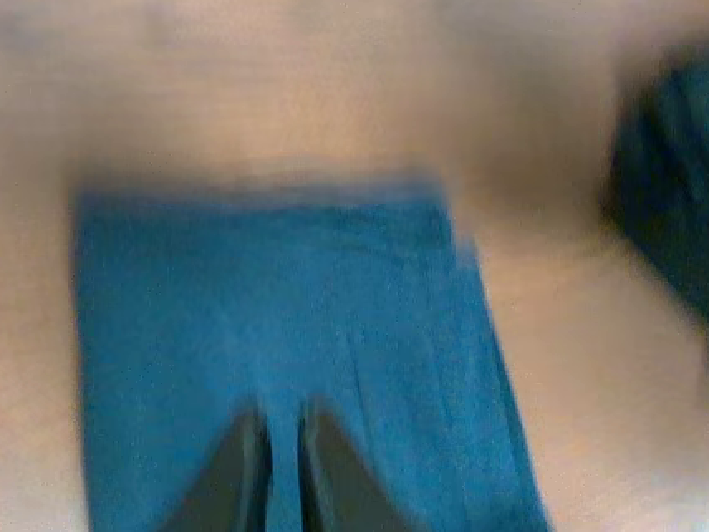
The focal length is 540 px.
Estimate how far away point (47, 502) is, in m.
0.262
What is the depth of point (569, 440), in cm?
36.4
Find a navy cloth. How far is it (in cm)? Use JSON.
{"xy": [264, 302], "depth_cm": 32.5}
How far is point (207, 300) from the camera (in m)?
0.315
